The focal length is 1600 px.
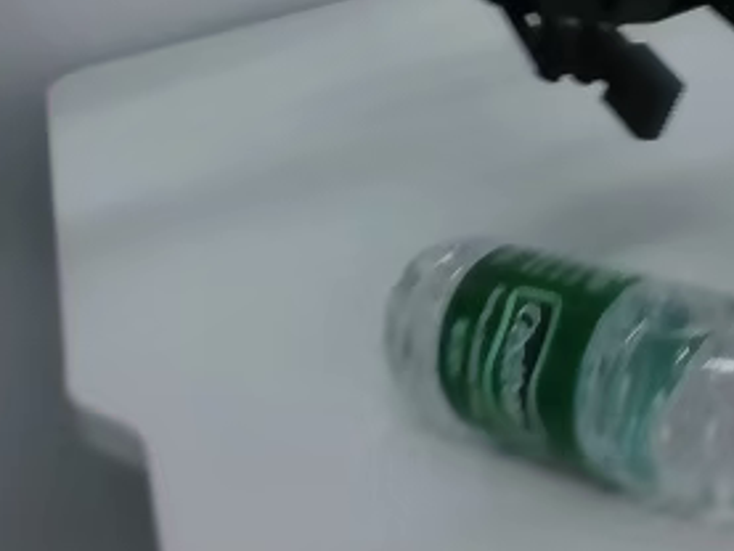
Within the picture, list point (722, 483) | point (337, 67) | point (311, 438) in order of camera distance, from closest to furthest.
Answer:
1. point (722, 483)
2. point (311, 438)
3. point (337, 67)

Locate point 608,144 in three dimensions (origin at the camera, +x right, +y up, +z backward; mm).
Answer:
(105, 57, -694)

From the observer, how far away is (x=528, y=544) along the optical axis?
1.497ft

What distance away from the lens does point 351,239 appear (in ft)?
2.166

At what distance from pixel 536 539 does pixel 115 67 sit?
55.3 centimetres

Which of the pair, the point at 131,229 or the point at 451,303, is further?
the point at 131,229

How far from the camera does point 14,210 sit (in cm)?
98.1

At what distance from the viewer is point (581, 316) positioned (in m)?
0.443

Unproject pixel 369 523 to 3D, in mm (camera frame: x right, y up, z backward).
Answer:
(1, -73, -483)

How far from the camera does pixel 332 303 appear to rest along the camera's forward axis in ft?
2.010

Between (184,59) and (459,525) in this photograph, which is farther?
(184,59)

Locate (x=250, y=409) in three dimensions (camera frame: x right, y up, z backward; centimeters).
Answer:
(-4.0, -4.6, -55.7)

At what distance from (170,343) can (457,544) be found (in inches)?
7.29

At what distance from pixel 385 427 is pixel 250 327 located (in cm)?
10.2

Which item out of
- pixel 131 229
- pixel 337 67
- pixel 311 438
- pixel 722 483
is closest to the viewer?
pixel 722 483

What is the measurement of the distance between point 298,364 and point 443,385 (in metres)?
0.111

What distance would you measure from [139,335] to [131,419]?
64 millimetres

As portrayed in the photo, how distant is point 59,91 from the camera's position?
3.007 feet

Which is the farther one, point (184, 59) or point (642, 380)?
point (184, 59)

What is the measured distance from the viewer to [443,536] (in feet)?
1.534

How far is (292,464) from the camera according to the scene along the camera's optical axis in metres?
0.520

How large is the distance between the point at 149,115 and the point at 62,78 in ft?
0.364

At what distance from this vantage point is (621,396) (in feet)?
1.412
